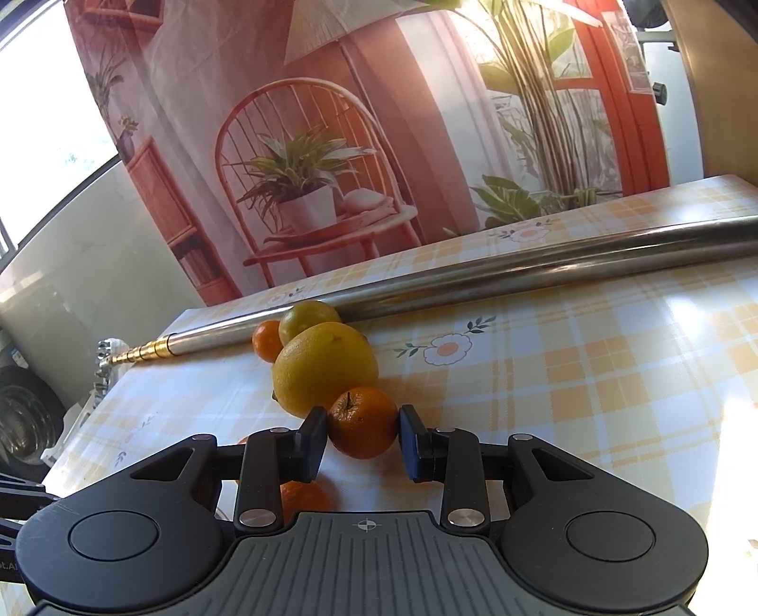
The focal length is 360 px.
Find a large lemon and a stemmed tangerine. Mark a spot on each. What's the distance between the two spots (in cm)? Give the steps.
Large lemon: pixel (325, 367), depth ≈ 18.3 cm
Stemmed tangerine: pixel (362, 429), depth ≈ 12.8 cm
Offset across the image ≈ 2.6 cm
Depth offset = 18.3 − 12.8 = 5.5 cm
Straight-line distance = √(offset across the image² + depth offset²) = √(2.6² + 5.5²) = 6.1 cm
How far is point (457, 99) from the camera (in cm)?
48.2
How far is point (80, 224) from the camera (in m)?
0.963
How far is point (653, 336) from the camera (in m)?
0.143
